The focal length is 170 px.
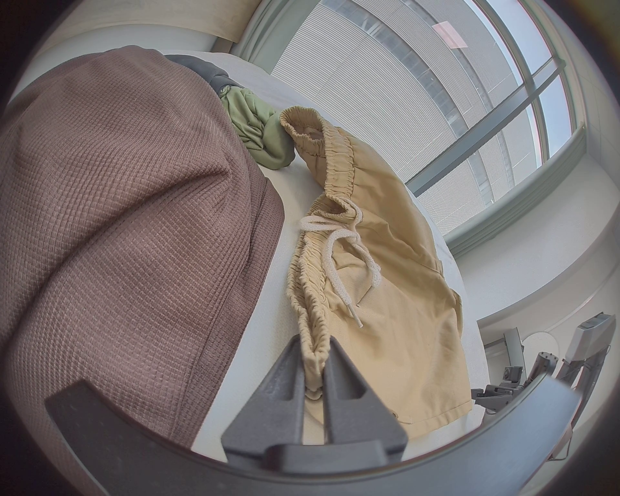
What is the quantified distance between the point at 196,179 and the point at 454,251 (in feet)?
7.06

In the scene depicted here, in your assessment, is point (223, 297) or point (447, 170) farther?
point (447, 170)

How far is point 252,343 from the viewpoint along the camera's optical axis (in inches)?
3.43

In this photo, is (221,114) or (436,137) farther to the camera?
(436,137)

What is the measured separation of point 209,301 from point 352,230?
11.9 cm

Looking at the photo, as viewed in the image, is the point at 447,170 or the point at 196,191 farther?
the point at 447,170

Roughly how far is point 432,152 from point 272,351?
1.60 m

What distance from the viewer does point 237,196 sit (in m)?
0.10

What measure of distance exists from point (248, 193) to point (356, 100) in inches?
47.37

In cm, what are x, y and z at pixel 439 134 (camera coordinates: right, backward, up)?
(97.8, -91.0, 86.0)

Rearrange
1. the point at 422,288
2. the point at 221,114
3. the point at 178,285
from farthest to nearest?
the point at 422,288 > the point at 221,114 > the point at 178,285

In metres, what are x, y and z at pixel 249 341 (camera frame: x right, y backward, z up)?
(-0.035, -0.087, -0.054)

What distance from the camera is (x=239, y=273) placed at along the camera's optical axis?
9.1 centimetres

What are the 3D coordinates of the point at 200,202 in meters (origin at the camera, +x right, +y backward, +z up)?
(-0.055, -0.073, 0.023)

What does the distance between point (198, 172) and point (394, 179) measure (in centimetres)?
15.9

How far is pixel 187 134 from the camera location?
0.235ft

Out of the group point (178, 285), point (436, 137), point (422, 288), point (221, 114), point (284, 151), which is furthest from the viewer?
point (436, 137)

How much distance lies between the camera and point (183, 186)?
6.7cm

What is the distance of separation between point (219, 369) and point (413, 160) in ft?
5.10

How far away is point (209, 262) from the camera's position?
0.07 m

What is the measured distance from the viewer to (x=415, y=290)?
203 millimetres

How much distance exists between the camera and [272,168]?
0.584ft

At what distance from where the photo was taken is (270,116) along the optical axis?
15.9 centimetres
